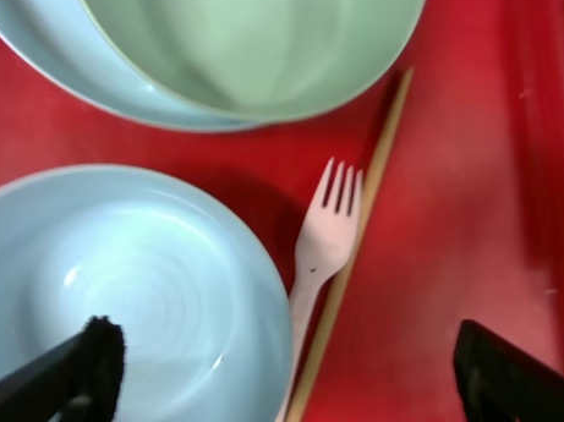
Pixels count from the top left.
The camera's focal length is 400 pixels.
Robot hand: nearer to the bowl at (97, 239) or to the plate at (32, 11)?
A: the bowl
B: the plate
Answer: A
The red serving tray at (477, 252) is how far from the camera?
A: 296 millimeters
B: 201 millimeters
Answer: B
Please check if the fingers are aligned to the red serving tray within 50 millimeters.
A: Yes
B: No
Answer: B
